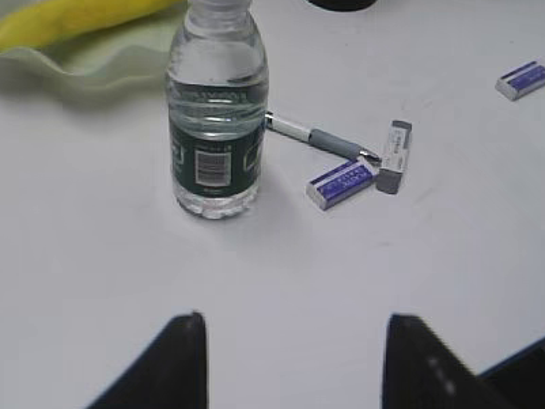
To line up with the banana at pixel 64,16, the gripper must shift left.
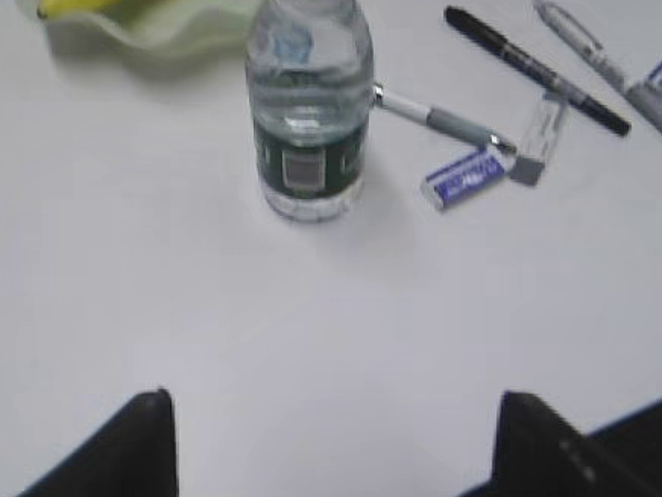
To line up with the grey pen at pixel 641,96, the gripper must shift right.
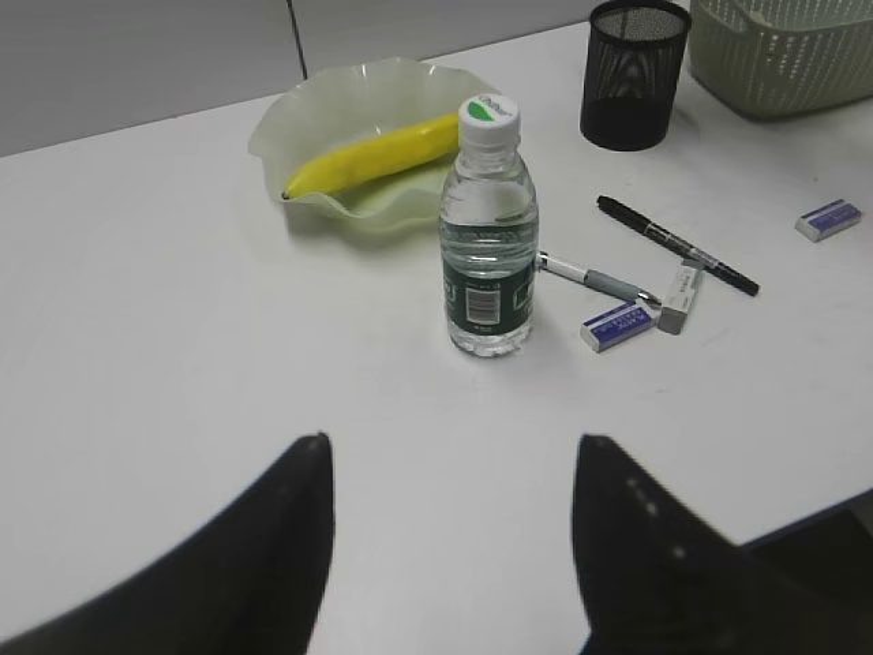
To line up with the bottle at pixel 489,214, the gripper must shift right.
